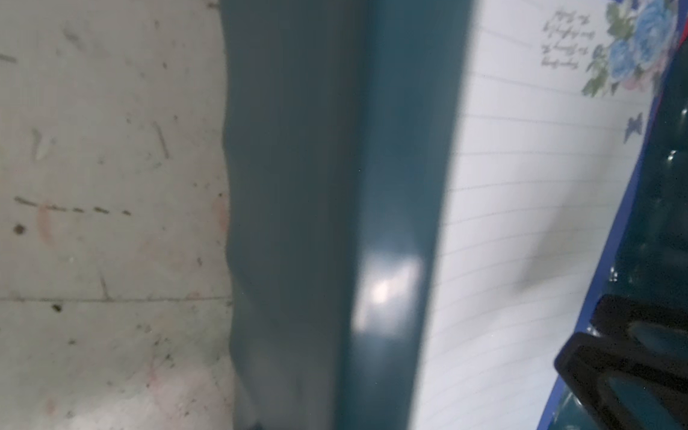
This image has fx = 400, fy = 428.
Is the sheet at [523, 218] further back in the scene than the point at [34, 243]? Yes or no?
yes

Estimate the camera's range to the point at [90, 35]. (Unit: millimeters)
approximately 70 millimeters

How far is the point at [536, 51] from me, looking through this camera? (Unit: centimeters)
approximately 11.2 centimeters

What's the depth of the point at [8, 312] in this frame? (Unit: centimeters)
approximately 7.2 centimeters

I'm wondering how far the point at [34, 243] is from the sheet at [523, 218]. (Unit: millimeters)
approximately 131 millimeters

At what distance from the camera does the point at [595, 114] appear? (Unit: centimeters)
approximately 13.6 centimeters

